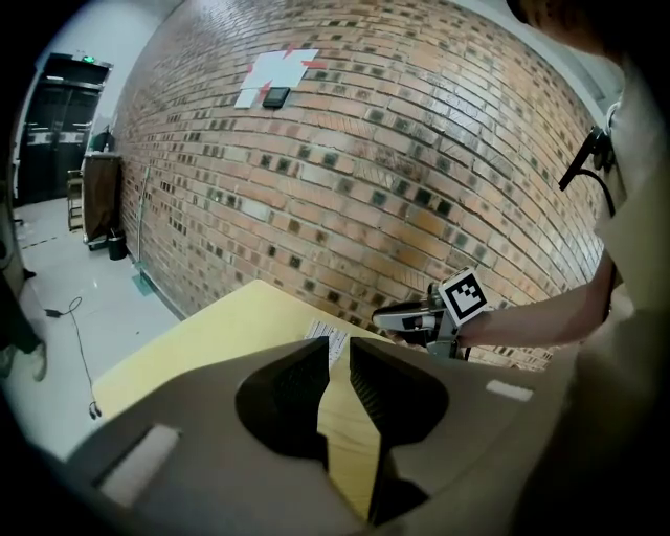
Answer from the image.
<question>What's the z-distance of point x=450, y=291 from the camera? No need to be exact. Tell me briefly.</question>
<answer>The camera is separated from point x=450, y=291 by 20cm.</answer>
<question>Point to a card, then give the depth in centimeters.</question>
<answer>x=336, y=338, 34cm</answer>
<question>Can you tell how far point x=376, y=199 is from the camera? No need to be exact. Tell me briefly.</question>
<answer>Point x=376, y=199 appears at a camera distance of 44cm.</answer>
